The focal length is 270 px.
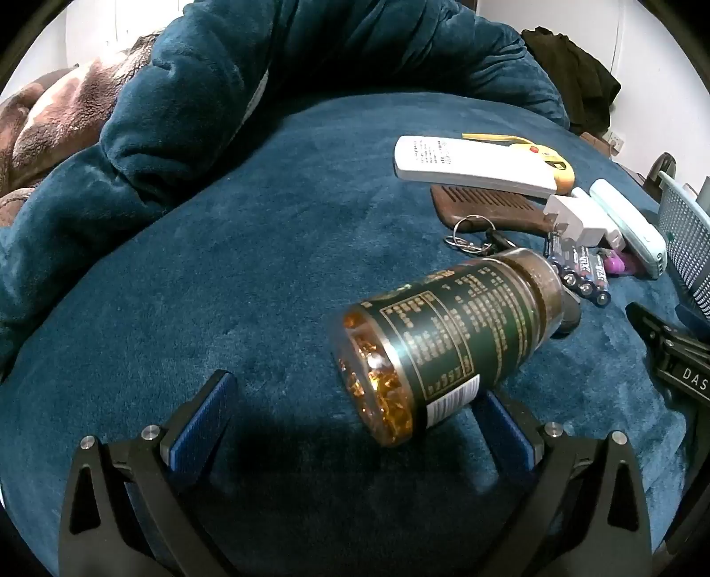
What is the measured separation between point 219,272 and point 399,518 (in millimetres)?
139

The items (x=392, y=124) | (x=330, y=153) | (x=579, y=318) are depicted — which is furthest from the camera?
(x=392, y=124)

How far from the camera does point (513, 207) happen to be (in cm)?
16.8

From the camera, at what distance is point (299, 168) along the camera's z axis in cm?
20.0

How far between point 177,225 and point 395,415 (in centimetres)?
18.6

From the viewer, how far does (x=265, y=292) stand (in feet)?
0.41

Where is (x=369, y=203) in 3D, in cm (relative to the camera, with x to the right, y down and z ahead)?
(1.0, -5.9, 16.7)

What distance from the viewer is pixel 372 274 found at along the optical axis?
13.0 centimetres

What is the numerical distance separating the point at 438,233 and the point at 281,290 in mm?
94

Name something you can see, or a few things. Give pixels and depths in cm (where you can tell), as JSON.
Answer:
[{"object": "brown comb", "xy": [483, 208], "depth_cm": 16.1}, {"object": "key ring", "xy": [470, 233]}, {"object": "yellow tape measure", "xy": [550, 161], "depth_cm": 20.4}, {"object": "white remote", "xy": [470, 166], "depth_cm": 18.6}, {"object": "bunched blue blanket", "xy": [186, 124], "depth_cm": 14.9}]

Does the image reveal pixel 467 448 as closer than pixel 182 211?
Yes

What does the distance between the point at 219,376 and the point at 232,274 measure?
60 mm

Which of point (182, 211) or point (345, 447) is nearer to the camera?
point (345, 447)

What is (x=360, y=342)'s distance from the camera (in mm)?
70

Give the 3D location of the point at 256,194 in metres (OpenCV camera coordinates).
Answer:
(-0.070, -0.074, 0.178)

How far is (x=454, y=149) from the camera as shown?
0.20m

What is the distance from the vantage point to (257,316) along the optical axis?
11.7 centimetres

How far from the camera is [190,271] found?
135 mm
